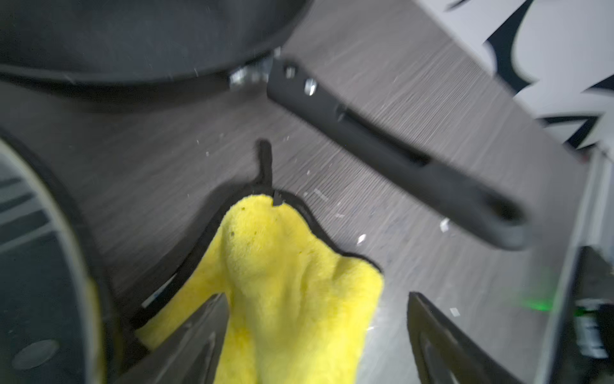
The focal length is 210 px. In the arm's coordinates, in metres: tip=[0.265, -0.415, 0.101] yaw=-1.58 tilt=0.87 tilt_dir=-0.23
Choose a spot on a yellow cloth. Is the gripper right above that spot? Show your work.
Yellow cloth: pixel (301, 292)
Going straight down, the gripper lands at: (292, 295)
Error right in the image: about 0.007 m
Error up in the image: about 0.001 m
Image right, in the arm's axes = (cos(yaw), sin(yaw)) = (cos(-1.58), sin(-1.58)) = (-0.009, -1.000)
Image up, in the arm's axes = (-sin(yaw), cos(yaw)) = (1.000, -0.009)
Move = error right * image right + error up * image up = 0.007 * (-0.009, -1.000) + 0.001 * (1.000, -0.009) = (0.001, -0.007) m
Goal = tip + move = (0.265, -0.415) + (0.001, -0.007) = (0.266, -0.422) m
Length of the move = sqrt(0.001^2 + (-0.007)^2) = 0.007 m
Lined up (within 0.02 m)? 0.007 < 0.02, so yes
